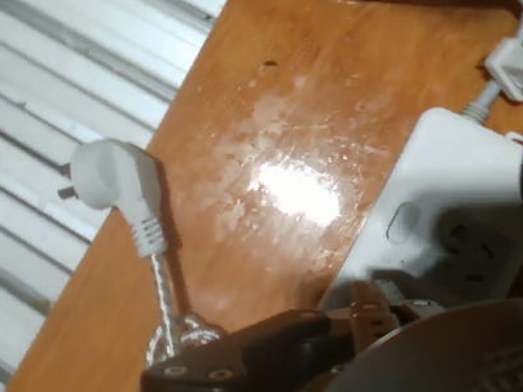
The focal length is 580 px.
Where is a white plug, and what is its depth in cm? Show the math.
Position in the image: (114, 176)
Edge pixels: (73, 152), (160, 216)
Size in pixels = sqrt((160 - 73)^2 + (216 - 152)^2) = 108 px
True size: about 5.4 cm
Depth = focal length * true size / size in pixels = 580 * 5.4 / 108 = 29.0 cm
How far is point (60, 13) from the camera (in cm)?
34.0
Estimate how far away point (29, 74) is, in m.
0.34
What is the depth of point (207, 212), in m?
0.32
